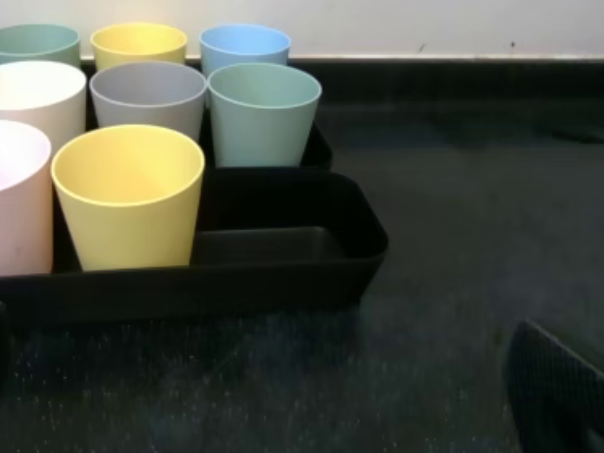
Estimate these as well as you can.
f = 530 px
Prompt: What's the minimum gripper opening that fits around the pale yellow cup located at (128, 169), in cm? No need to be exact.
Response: 7

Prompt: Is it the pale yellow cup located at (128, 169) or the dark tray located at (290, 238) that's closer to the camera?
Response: pale yellow cup

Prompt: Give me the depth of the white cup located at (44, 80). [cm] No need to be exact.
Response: 35

